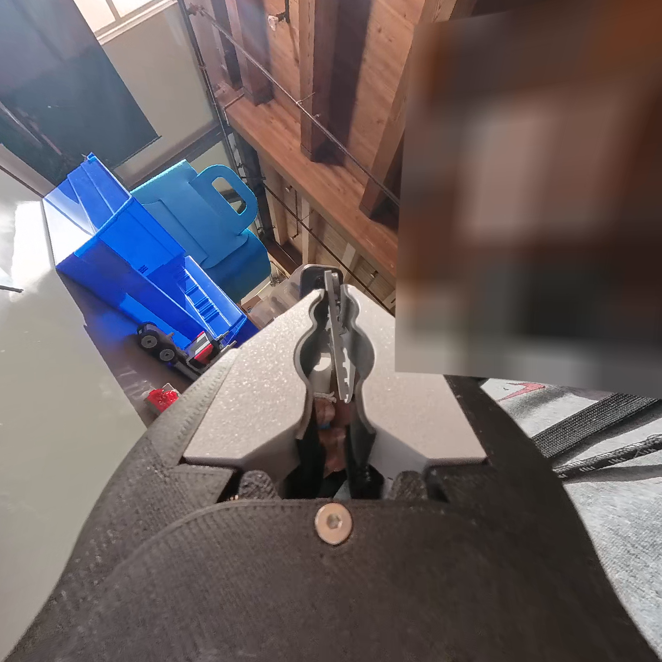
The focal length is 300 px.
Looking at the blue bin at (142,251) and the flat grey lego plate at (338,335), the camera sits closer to the flat grey lego plate.
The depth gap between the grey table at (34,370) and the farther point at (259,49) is 3.52 meters.
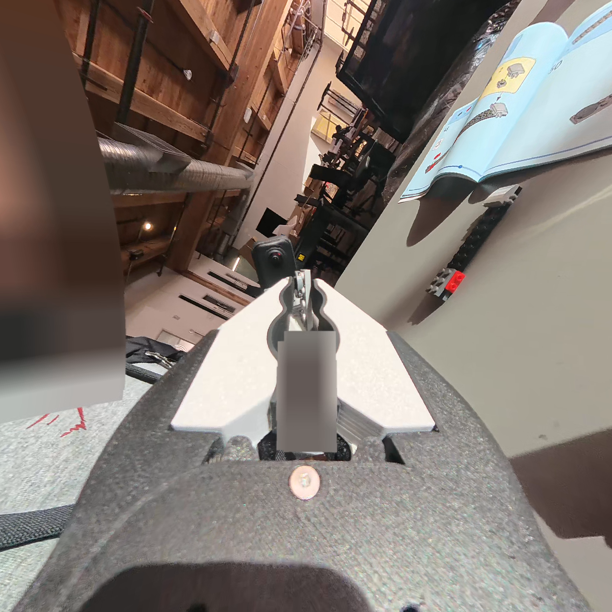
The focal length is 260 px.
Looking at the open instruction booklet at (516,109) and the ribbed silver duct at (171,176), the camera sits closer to the open instruction booklet.
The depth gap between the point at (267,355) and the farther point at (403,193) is 0.32 meters.
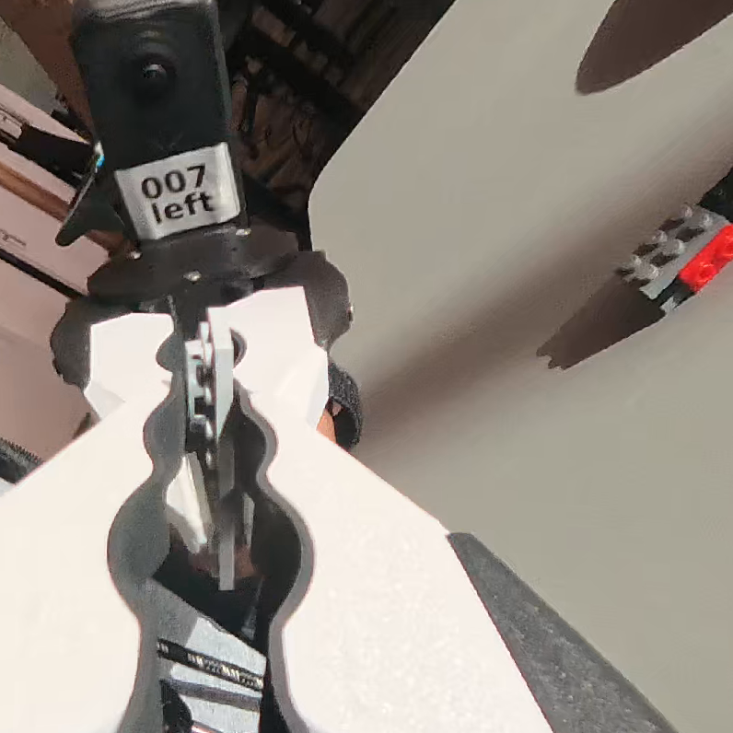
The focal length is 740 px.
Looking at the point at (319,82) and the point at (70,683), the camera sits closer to the point at (70,683).
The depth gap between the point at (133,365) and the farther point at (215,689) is 0.04 meters.
